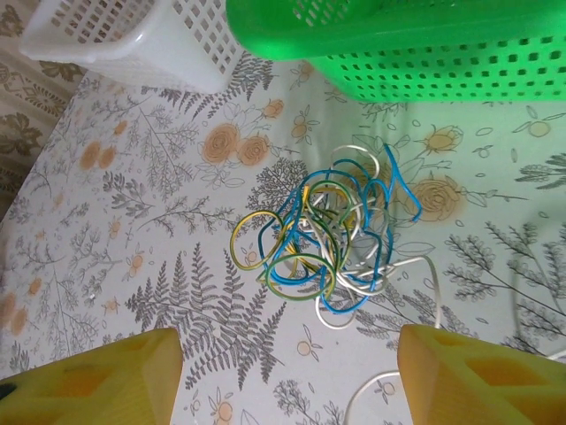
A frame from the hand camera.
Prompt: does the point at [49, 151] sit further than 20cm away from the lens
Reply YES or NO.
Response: YES.

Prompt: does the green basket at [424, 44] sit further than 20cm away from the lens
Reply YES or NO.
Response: NO.

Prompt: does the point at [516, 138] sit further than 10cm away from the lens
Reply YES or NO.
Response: YES.

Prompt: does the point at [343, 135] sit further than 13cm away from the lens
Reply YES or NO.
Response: YES.

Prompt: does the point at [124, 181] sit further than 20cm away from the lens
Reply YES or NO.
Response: YES.

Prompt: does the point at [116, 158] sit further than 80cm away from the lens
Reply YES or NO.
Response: NO.

